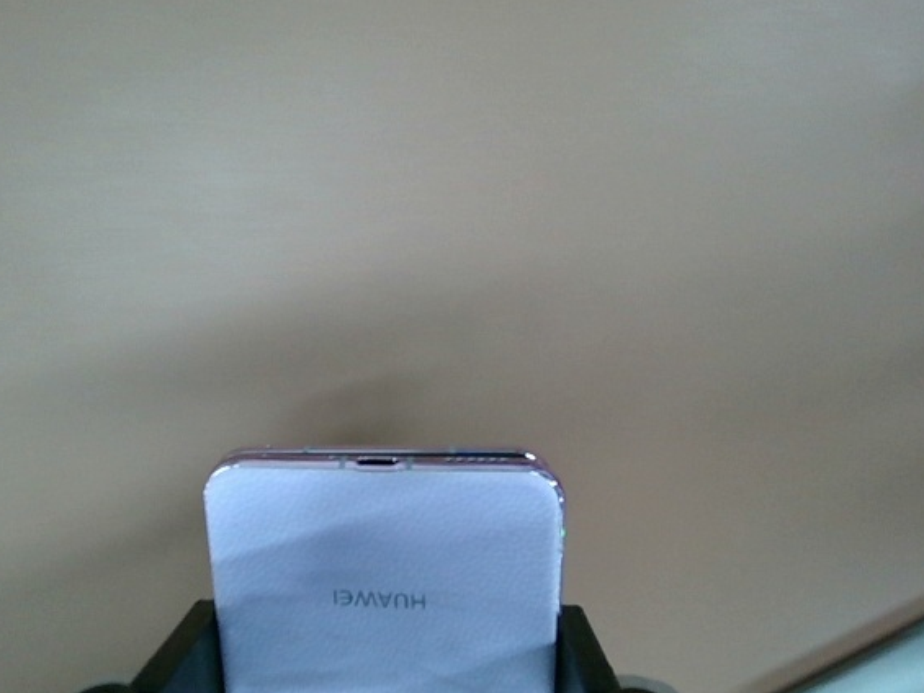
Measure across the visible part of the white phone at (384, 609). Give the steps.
True size ≈ 7.4 cm
Edge pixels: (216, 609), (558, 609)
Size in pixels = 558 - 216 = 342 px
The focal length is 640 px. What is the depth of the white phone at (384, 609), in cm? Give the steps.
Depth = focal length × true size / size in pixels = 640 × 7.4 / 342 = 13.8 cm
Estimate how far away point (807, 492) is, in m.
0.378
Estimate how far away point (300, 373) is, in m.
0.294
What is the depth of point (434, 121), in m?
0.289
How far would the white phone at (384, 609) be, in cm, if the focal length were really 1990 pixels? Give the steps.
Depth = focal length × true size / size in pixels = 1990 × 7.4 / 342 = 43.1 cm
